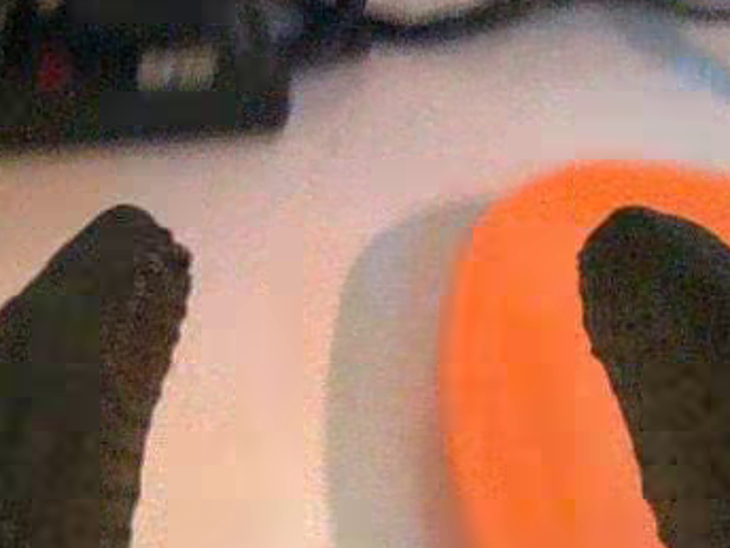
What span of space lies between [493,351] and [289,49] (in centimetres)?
17.7

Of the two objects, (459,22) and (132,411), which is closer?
(132,411)

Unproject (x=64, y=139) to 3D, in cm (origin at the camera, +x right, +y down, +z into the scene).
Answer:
(-9.8, -4.3, 26.9)

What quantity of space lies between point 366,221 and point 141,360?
0.610ft

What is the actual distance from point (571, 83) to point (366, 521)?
0.231 m

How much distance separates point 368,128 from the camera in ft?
1.024

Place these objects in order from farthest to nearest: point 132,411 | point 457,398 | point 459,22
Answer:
point 459,22 > point 457,398 > point 132,411

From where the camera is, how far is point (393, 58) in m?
0.354

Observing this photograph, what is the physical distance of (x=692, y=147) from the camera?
32.8 cm

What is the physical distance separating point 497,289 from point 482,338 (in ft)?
0.062

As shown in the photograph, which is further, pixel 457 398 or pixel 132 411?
pixel 457 398

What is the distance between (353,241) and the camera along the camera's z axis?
260mm

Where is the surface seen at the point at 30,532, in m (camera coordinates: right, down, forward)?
(-0.024, 0.018, 0.061)

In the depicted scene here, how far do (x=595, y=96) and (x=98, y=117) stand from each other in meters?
0.199

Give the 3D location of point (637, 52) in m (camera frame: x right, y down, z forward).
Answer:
(0.122, -0.100, 0.385)

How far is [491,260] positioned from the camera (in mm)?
216

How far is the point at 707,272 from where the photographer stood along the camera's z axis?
0.083 metres

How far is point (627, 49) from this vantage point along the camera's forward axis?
15.19 inches

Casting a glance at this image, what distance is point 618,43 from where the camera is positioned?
39.1 cm

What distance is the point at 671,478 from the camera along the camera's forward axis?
8.6 cm

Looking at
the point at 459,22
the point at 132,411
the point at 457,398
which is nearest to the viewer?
the point at 132,411

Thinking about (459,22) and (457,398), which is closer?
(457,398)

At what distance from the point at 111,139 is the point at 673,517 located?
0.232m
